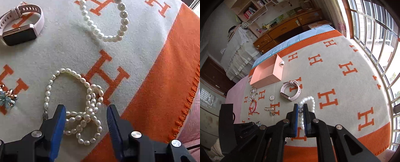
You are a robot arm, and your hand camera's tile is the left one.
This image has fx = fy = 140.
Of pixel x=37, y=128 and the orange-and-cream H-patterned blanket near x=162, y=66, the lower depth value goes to pixel x=37, y=128.
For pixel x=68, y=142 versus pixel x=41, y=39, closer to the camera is pixel x=68, y=142.
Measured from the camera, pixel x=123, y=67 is 6.2 in away.
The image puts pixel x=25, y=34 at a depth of 5.3 in.
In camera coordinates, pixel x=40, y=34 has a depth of 6.0 in.
